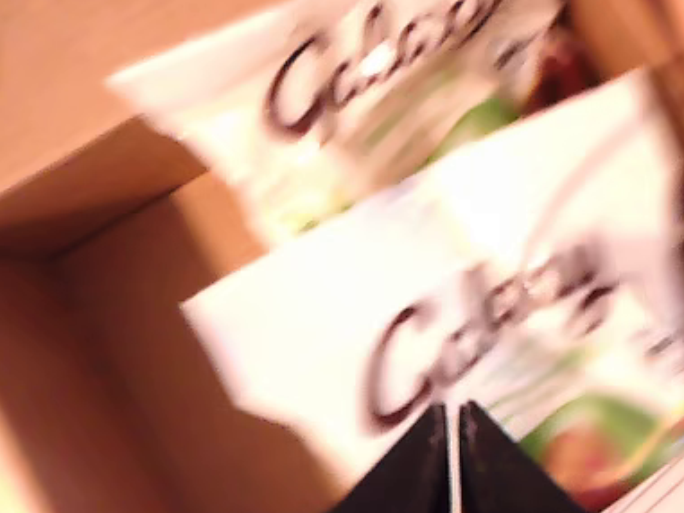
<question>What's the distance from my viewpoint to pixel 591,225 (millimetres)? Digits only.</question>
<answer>185</answer>
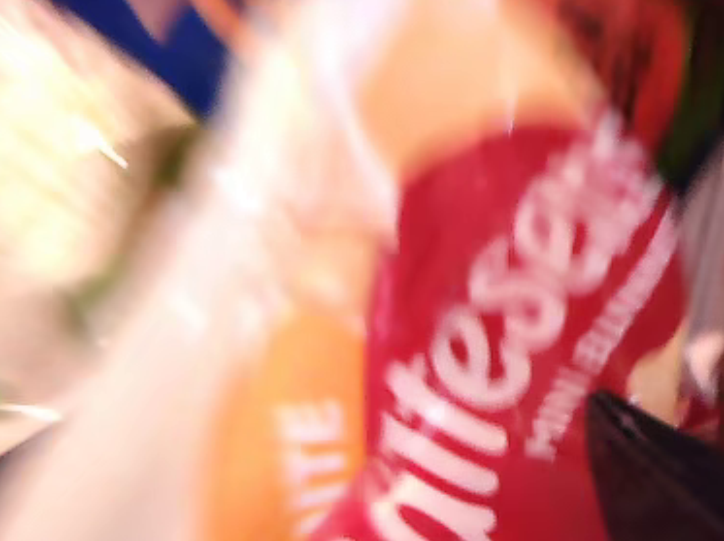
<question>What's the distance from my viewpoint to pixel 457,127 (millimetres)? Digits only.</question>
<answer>148</answer>
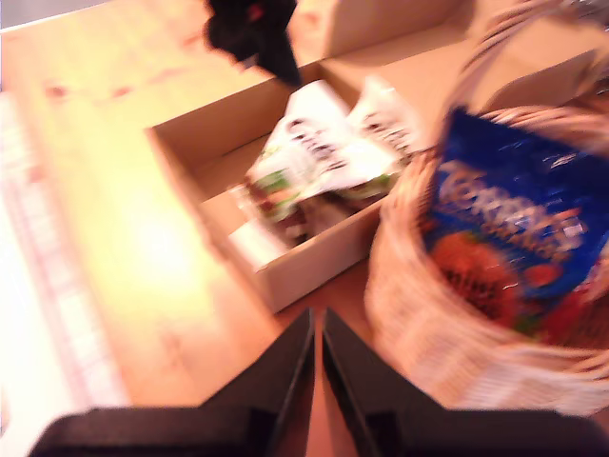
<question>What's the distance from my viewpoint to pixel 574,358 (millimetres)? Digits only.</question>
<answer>205</answer>
